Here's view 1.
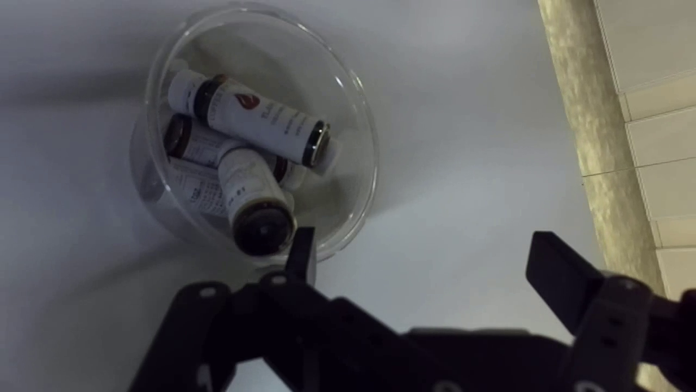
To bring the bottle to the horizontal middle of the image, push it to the right.
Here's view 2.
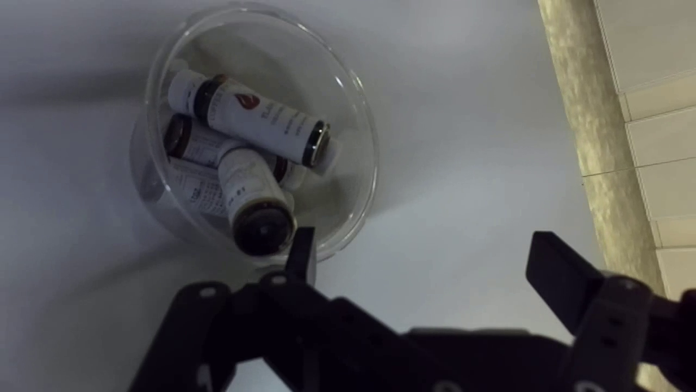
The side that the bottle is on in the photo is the left.
